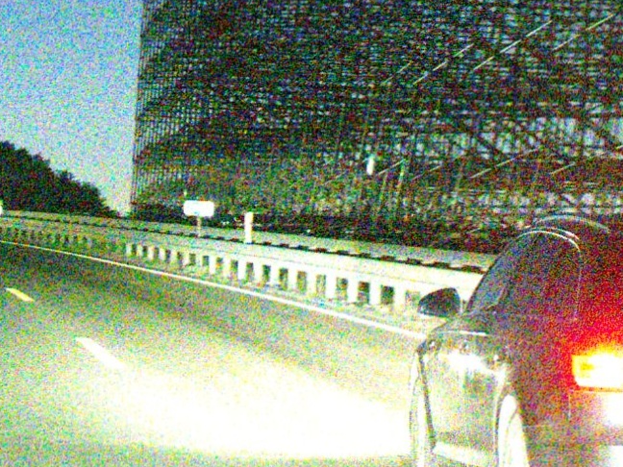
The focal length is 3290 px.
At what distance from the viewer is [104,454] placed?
1912 cm

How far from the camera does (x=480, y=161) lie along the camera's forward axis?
63.5m

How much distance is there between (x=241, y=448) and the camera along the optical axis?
773 inches

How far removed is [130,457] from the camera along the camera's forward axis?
18614 mm

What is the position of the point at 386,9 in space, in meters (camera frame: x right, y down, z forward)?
(1.78, -5.35, 79.16)

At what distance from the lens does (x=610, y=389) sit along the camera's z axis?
11.8m

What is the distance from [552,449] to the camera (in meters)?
13.0

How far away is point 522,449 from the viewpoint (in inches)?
538

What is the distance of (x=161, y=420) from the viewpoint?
2191 centimetres

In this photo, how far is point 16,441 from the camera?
19.9 m
